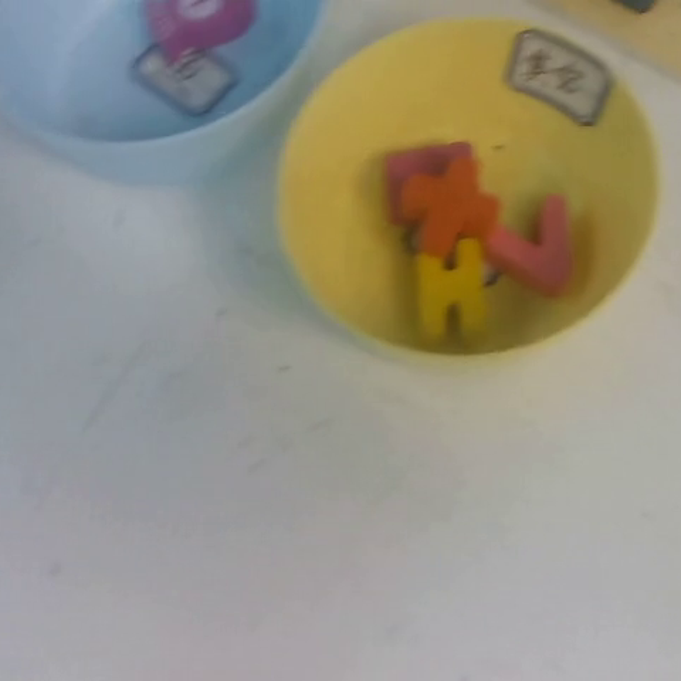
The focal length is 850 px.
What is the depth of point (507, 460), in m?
0.28
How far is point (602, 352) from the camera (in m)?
0.30
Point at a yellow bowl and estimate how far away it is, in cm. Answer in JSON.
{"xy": [429, 85], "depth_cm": 30.9}
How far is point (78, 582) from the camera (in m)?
0.27
